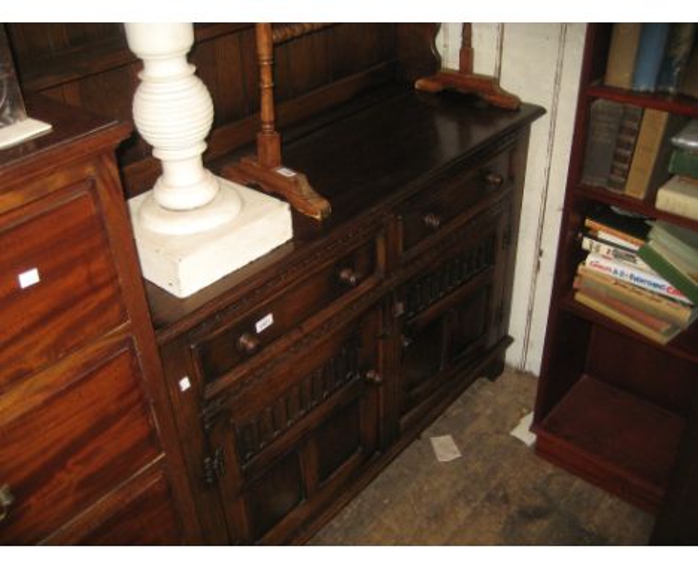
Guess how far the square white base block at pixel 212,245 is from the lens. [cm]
183.0 centimetres.
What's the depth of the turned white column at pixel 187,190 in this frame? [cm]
187.2 centimetres.
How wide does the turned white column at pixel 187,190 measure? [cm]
25.7 centimetres.
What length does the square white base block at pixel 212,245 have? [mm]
265 millimetres.
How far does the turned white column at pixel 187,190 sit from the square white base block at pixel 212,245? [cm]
11.6 centimetres.
